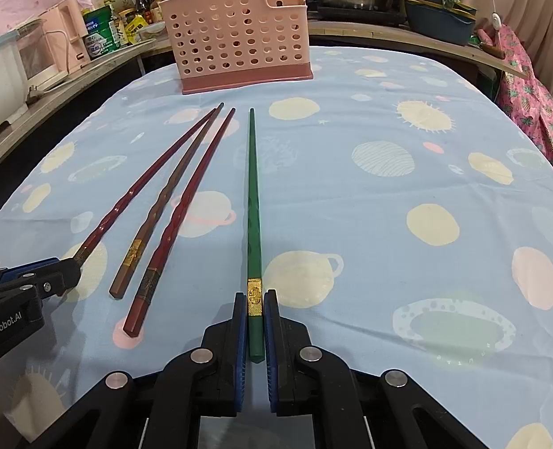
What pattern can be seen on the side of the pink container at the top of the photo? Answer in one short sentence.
Its side is covered in rows of small holes.

How far back from the lens is the spot at (148, 250) in centimetres? Use a full sentence.
Along the camera's viewing axis, the spot at (148, 250) is 15.5 cm out.

Please report the distance between the lens and the green chopstick near (254, 211). (in centimetres) Use a full sentence.
From where the picture was taken, the green chopstick near (254, 211) is about 16.6 cm away.

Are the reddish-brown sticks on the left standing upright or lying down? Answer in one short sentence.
They are lying down on the table.

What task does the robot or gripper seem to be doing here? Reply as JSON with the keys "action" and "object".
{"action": "picking up or handling", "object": "chopsticks"}

What distance is the spot at (266, 163) from the camera at in centimetres? Use a full sentence.
The camera is separated from the spot at (266, 163) by 20.3 cm.

